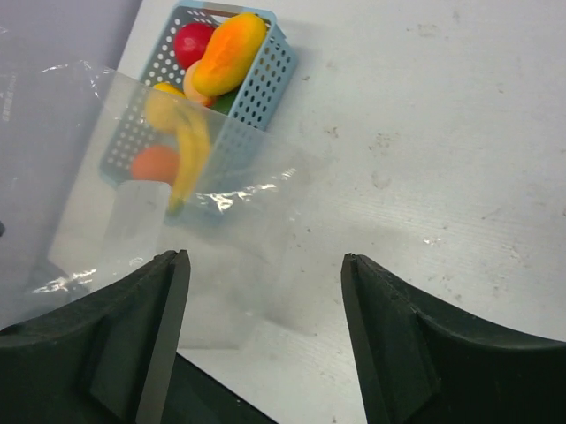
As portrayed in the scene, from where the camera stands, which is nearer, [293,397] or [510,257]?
[510,257]

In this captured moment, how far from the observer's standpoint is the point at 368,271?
0.376 ft

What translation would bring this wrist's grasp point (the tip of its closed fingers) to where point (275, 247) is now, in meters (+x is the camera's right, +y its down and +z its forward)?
(-0.002, 0.027, 0.335)

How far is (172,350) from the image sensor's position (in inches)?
5.03

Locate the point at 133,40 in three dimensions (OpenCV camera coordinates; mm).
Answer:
(-302, -346, 757)

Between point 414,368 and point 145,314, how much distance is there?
0.07 metres

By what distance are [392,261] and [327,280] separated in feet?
0.25

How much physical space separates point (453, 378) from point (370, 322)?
0.154 ft

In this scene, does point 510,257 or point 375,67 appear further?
point 375,67

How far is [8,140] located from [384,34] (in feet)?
1.41

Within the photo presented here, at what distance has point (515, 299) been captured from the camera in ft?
1.17

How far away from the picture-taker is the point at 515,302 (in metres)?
0.36

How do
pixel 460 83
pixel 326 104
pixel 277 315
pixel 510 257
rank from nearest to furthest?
1. pixel 510 257
2. pixel 460 83
3. pixel 277 315
4. pixel 326 104

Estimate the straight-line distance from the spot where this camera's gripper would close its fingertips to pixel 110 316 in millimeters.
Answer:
75

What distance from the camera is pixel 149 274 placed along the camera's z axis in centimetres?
10.9

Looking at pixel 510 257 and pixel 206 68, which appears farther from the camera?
pixel 206 68

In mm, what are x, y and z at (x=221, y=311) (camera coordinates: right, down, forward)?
(-78, 126, 484)

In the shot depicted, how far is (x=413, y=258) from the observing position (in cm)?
40.8

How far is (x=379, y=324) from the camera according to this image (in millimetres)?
101

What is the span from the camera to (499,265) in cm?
36.8

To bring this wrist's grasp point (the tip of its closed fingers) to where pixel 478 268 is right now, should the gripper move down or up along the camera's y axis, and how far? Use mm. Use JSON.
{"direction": "down", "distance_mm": 37}

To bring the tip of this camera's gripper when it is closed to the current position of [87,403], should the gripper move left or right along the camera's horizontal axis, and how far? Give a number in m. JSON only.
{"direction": "left", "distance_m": 0.028}

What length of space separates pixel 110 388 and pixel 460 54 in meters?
0.47

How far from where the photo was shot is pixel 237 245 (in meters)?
0.48

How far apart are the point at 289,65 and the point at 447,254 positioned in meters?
0.32

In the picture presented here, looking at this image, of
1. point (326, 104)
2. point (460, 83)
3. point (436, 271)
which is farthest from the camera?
point (326, 104)

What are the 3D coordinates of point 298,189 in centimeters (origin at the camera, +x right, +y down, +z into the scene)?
(1.9, -2.9, 49.3)
